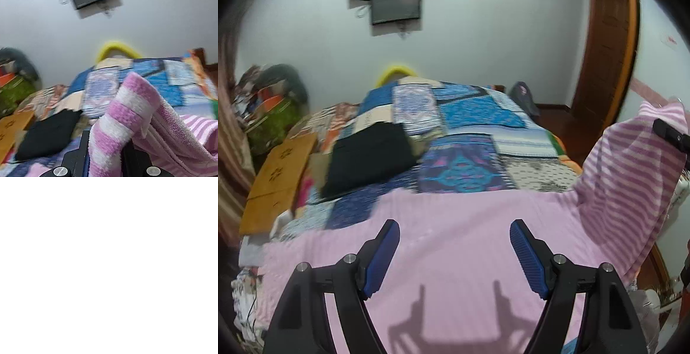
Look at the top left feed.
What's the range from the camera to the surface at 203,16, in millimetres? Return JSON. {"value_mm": 1428}
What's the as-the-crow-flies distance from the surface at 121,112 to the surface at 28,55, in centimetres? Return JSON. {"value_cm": 204.6}
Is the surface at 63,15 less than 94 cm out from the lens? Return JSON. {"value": false}
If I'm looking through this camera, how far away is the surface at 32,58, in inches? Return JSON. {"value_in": 74.3}
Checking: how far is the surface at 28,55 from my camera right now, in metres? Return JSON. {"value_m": 1.875}
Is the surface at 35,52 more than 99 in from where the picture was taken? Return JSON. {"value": false}
